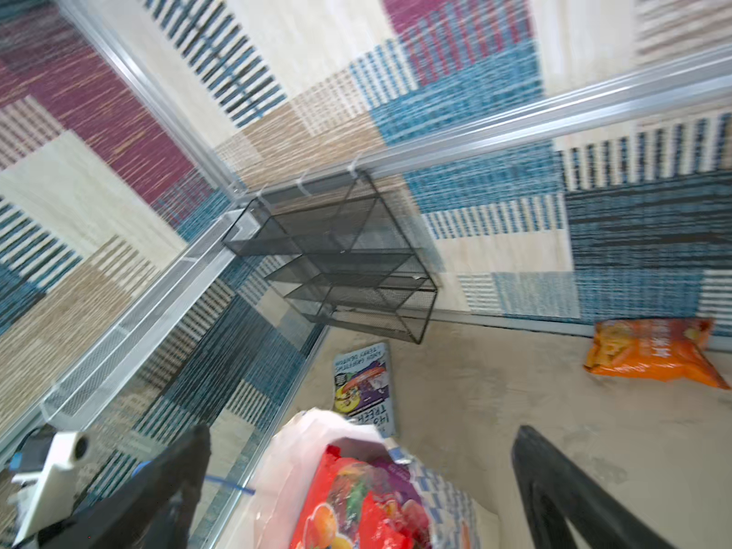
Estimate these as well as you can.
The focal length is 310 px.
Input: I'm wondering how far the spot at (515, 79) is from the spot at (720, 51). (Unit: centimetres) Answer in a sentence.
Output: The 3D distance between the spot at (720, 51) and the spot at (515, 79) comes to 15.3 centimetres.
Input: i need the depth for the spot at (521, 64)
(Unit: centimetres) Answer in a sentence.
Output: The spot at (521, 64) appears at a camera distance of 32.6 centimetres.
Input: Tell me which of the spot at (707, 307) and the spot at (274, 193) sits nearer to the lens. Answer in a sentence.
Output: Between the spot at (707, 307) and the spot at (274, 193), the one more in the foreground is the spot at (707, 307).
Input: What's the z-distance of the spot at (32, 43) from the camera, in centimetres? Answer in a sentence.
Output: Looking through the camera, the spot at (32, 43) is about 48.5 centimetres away.
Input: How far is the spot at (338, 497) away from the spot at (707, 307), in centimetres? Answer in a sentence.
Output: Going straight from the spot at (338, 497) to the spot at (707, 307) covers 55.0 centimetres.
